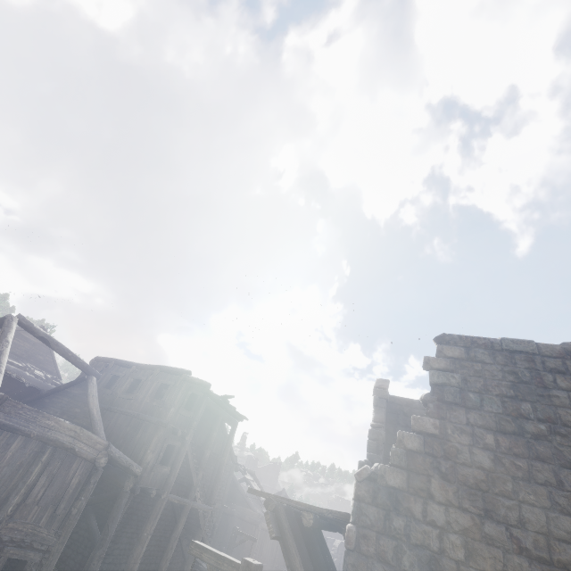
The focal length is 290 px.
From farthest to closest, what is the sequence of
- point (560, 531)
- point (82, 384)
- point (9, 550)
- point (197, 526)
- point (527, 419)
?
1. point (197, 526)
2. point (82, 384)
3. point (9, 550)
4. point (527, 419)
5. point (560, 531)

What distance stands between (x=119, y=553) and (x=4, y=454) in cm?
1021

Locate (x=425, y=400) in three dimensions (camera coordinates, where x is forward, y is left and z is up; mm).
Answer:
(7195, -3519, -2889)

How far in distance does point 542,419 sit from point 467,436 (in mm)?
1642

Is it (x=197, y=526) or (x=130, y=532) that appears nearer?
(x=130, y=532)

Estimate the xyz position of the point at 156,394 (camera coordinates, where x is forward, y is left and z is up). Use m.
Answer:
(16.62, 7.51, -6.36)

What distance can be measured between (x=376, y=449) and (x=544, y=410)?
5.20 metres

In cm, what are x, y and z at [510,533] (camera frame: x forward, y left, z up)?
(536, -423, -466)

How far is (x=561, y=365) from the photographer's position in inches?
273

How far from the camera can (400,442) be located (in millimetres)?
6691

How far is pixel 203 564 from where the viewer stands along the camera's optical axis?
18609 mm

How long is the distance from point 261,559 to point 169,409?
1814 centimetres

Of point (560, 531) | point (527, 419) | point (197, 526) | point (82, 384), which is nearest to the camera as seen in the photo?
point (560, 531)

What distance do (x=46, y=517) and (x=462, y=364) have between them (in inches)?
572

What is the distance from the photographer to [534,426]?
20.6 ft

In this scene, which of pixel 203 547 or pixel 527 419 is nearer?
pixel 203 547

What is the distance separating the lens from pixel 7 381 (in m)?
14.7

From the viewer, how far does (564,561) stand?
16.4 feet

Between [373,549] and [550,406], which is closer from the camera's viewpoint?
[373,549]

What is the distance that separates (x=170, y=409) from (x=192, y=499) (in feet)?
18.8

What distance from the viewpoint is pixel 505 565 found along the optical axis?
5.13 m

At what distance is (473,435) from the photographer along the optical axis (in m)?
6.47

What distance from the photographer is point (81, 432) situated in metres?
11.1
